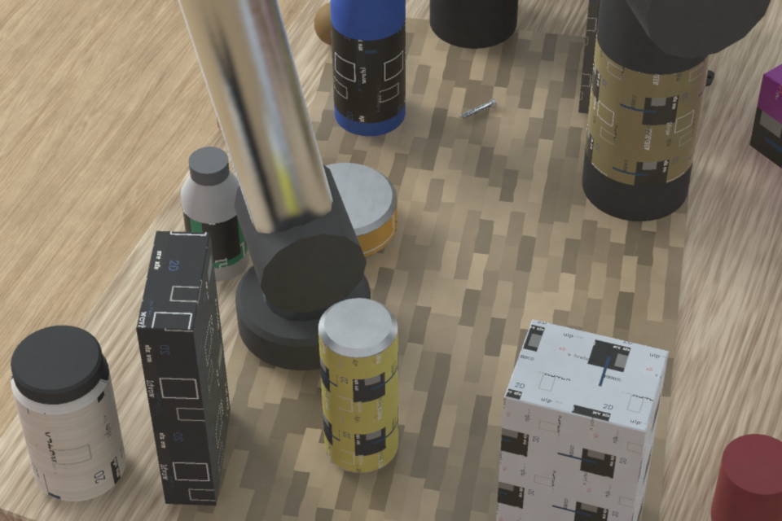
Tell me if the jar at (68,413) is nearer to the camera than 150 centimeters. Yes
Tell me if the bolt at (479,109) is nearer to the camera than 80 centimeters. No
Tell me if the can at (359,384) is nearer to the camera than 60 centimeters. No
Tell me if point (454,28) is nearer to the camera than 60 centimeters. No
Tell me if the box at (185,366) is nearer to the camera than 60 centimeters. No
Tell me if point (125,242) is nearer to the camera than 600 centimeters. Yes
